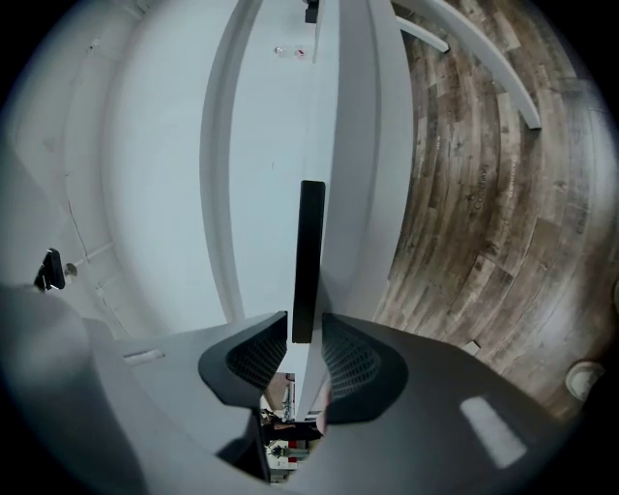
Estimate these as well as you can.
greater camera distance (the surface at x=243, y=302, the surface at x=208, y=168): surface at x=243, y=302
est. distance the surface at x=243, y=302 to the surface at x=227, y=315 (centimetres): 33
the surface at x=208, y=168 distance from the surface at x=216, y=226 (centimetres): 45
